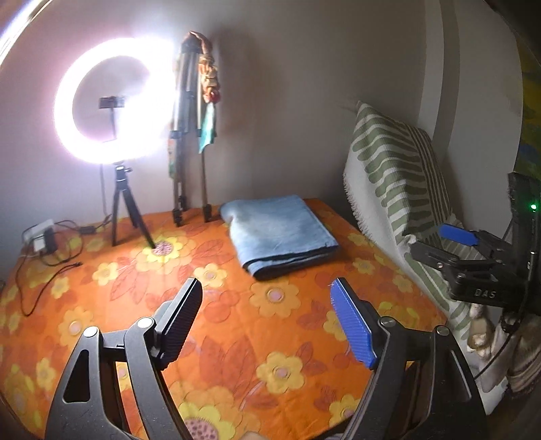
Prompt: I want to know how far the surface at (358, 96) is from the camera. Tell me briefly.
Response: Somewhere near 61.0 centimeters.

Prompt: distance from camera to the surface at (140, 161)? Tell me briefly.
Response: Approximately 47.3 centimeters.

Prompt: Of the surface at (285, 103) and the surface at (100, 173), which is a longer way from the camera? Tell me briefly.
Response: Probably the surface at (285, 103).

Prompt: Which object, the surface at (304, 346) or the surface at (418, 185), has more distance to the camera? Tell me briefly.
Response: Probably the surface at (418, 185).

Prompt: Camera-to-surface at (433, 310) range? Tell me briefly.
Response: About 35.5 centimeters.

